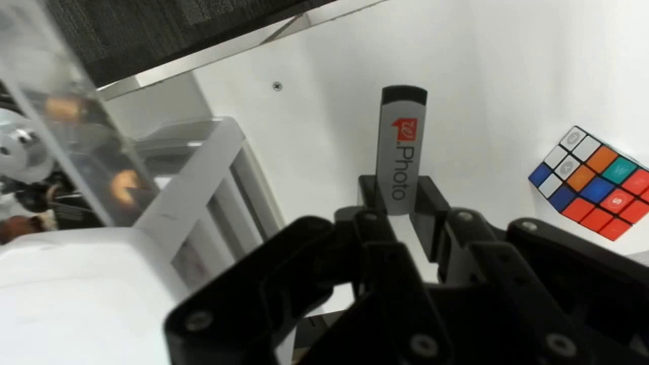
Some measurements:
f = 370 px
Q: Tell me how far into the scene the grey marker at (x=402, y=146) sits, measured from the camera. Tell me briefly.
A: Estimated at 15.5 cm.
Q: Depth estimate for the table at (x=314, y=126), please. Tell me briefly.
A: Estimated at 32.5 cm.
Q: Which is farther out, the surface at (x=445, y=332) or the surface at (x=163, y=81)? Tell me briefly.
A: That's the surface at (x=163, y=81).
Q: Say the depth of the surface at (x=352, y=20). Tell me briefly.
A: Its depth is about 28.6 cm.
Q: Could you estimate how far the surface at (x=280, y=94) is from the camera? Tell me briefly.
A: That's 31.4 cm.
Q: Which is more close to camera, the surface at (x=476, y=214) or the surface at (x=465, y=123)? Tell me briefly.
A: The surface at (x=476, y=214), I think.
